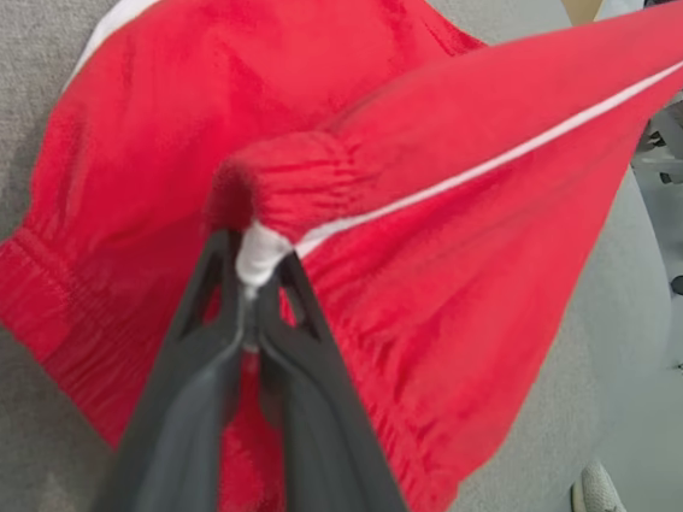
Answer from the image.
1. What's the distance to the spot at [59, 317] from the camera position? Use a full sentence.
Relative to the camera, the spot at [59, 317] sits at a depth of 0.131 metres.
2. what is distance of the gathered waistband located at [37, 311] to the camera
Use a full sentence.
The camera sees the gathered waistband located at [37, 311] at a depth of 0.129 metres.
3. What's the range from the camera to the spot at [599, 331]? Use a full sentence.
The camera's distance to the spot at [599, 331] comes out to 0.435 metres.
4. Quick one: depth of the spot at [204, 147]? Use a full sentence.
Relative to the camera, the spot at [204, 147] sits at a depth of 0.169 metres.
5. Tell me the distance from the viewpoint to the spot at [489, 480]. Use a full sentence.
The distance between the lens and the spot at [489, 480] is 0.291 metres.
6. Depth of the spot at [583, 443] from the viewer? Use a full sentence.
From the viewpoint of this photo, the spot at [583, 443] is 0.392 metres away.
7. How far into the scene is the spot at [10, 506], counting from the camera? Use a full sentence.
The spot at [10, 506] is at a depth of 0.125 metres.
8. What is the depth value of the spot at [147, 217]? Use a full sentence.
From the viewpoint of this photo, the spot at [147, 217] is 0.151 metres away.
